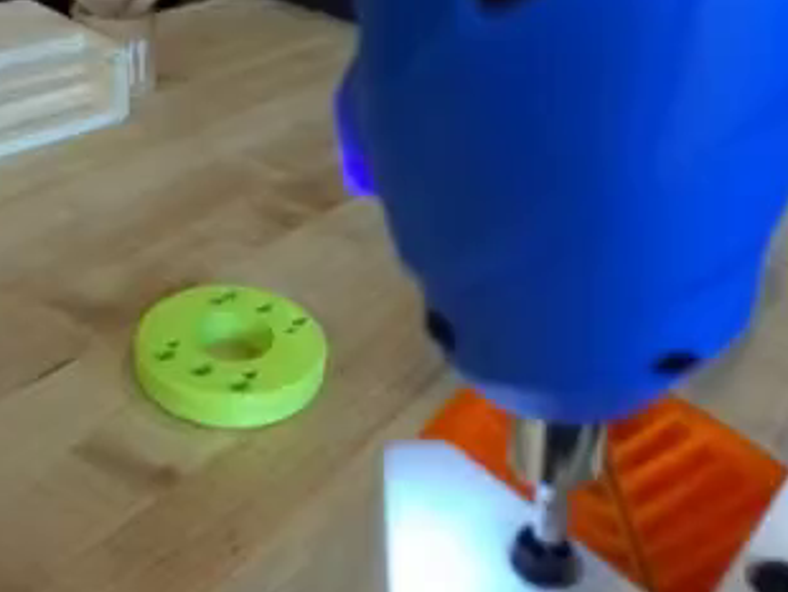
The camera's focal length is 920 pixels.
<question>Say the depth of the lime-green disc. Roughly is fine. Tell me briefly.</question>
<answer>Roughly 45 cm.</answer>
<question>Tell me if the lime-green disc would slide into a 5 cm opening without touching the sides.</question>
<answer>no</answer>
